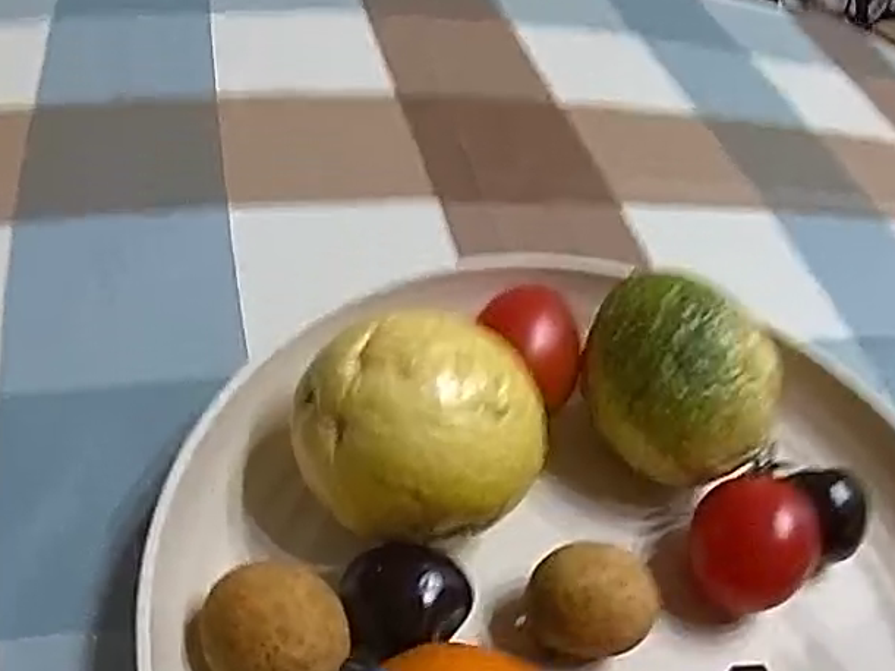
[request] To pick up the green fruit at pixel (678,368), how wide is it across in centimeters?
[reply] Approx. 5.2 cm
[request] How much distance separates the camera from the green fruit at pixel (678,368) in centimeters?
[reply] Approx. 21.0 cm
